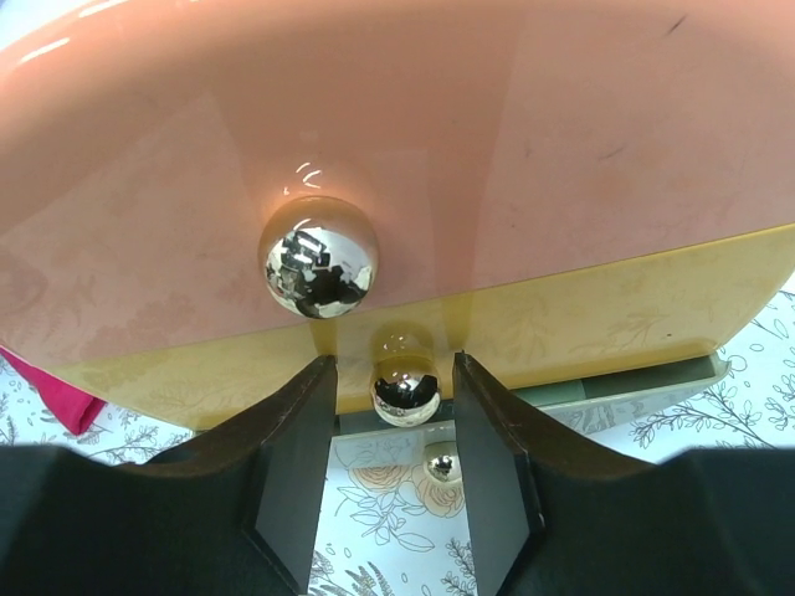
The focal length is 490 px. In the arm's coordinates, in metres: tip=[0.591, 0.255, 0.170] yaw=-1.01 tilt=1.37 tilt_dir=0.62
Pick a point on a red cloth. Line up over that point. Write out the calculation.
Red cloth: pixel (70, 404)
Spot straight below the gripper: (393, 366)
Offset right in the picture: about -0.277 m
Offset up in the picture: about 0.044 m, after correcting for the viewing angle (in raw pixels, the point is below the landing spot)
Picture right, in the arm's axes = (cos(yaw), sin(yaw)) = (cos(-1.01), sin(-1.01)) = (0.532, -0.847)
Picture up, in the arm's axes = (-sin(yaw), cos(yaw)) = (0.847, 0.532)
Move = offset right * picture right + offset up * picture up = -0.277 * (0.532, -0.847) + 0.044 * (0.847, 0.532) = (-0.110, 0.258) m
Target = tip + move = (0.591, 0.255) + (-0.110, 0.258) = (0.481, 0.513) m
Length of the move = sqrt((-0.110)^2 + 0.258^2) = 0.280 m
Lined up already (within 0.02 m)? 0.280 >= 0.02, so no
